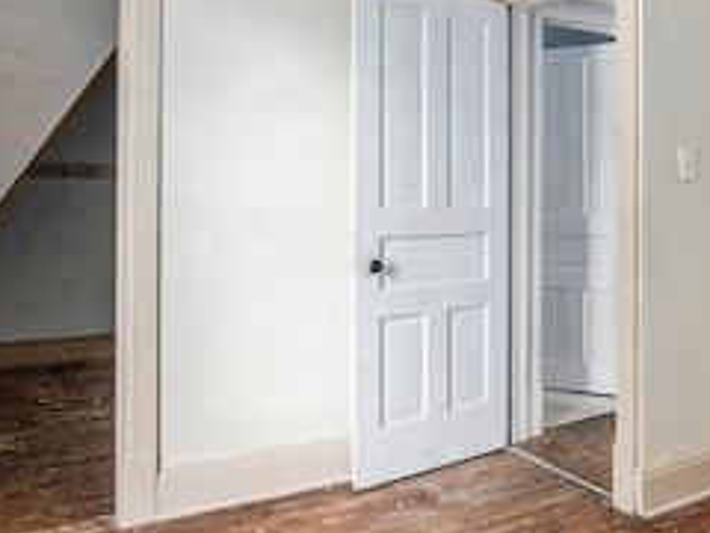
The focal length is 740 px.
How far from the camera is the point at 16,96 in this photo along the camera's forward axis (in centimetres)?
397

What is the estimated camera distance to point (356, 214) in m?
3.10

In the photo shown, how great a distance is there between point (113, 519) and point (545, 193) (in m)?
2.74

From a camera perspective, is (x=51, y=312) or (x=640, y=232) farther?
(x=51, y=312)

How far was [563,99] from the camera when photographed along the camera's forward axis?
4.33 m

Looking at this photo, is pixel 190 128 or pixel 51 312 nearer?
pixel 190 128

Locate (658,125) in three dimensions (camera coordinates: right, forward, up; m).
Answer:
(1.16, 2.60, 0.54)

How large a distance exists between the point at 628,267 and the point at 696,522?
98 cm

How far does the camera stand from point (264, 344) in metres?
3.18

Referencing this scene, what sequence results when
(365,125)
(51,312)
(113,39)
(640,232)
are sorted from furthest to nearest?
(51,312) → (113,39) → (365,125) → (640,232)

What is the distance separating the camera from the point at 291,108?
314cm

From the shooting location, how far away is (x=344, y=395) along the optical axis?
330 centimetres

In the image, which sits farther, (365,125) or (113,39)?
(113,39)

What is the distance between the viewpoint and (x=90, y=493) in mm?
3459

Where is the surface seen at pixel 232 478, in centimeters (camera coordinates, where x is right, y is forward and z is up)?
(-41, 315, -81)

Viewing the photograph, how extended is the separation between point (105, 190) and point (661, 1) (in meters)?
4.80

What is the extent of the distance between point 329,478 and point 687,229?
1802mm

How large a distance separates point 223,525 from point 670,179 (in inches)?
83.1

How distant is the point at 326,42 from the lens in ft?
10.4

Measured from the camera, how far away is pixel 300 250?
126 inches

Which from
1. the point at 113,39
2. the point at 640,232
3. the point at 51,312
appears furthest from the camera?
the point at 51,312

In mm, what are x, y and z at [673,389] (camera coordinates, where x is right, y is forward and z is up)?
(1249, 2698, -486)

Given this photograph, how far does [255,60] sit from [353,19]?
16.5 inches
